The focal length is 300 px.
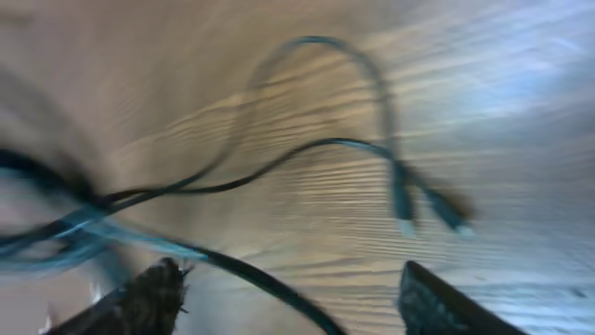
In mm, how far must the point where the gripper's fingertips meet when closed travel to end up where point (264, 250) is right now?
235

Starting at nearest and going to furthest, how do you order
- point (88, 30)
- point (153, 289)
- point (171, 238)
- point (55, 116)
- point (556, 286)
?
point (153, 289), point (556, 286), point (171, 238), point (88, 30), point (55, 116)

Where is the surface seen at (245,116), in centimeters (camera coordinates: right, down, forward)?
(-4.9, -4.9, 30.2)

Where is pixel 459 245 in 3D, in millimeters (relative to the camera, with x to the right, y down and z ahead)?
(106, 51, 194)

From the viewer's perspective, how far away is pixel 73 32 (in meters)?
0.577

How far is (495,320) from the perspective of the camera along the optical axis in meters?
0.060

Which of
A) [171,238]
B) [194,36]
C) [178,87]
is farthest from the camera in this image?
[171,238]

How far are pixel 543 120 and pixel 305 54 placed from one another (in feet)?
0.537

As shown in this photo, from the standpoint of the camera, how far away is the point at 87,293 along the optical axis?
805mm

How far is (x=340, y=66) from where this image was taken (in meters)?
0.225

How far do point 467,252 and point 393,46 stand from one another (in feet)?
0.465

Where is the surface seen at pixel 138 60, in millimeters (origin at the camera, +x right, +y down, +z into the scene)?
(-224, -151, 428)

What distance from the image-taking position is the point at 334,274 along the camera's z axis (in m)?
0.265

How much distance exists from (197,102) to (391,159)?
0.239 m

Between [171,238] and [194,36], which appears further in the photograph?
[171,238]

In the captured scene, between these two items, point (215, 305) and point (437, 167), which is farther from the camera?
point (215, 305)

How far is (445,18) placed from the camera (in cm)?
17.6

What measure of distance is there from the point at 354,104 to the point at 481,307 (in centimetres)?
17.5

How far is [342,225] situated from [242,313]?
0.207m

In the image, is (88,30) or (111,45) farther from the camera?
(88,30)

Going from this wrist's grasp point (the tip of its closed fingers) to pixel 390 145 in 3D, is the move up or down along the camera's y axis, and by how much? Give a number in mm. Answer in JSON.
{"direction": "up", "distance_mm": 49}

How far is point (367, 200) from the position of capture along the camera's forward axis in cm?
23.1

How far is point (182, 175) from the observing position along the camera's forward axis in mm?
404

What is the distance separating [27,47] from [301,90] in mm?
892

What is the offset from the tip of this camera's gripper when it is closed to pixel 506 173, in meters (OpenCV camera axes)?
(0.121, -0.031, 0.076)

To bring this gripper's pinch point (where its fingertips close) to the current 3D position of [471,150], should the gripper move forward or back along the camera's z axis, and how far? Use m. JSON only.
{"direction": "forward", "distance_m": 0.085}

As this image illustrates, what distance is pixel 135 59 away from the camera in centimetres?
43.4
